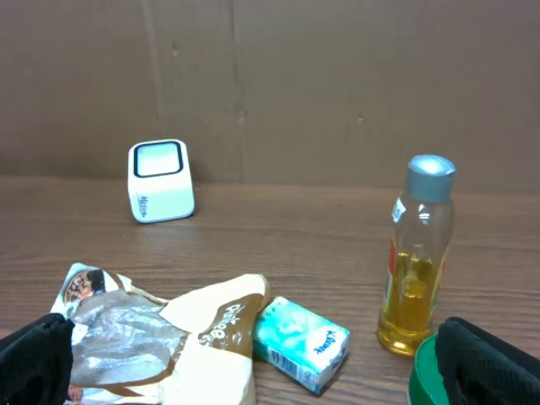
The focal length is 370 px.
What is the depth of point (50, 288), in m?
0.406
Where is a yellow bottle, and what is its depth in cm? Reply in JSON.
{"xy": [422, 213], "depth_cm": 26.0}
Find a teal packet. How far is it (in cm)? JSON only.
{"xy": [300, 341], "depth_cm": 29.4}
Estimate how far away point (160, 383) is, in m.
0.256
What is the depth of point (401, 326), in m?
0.298
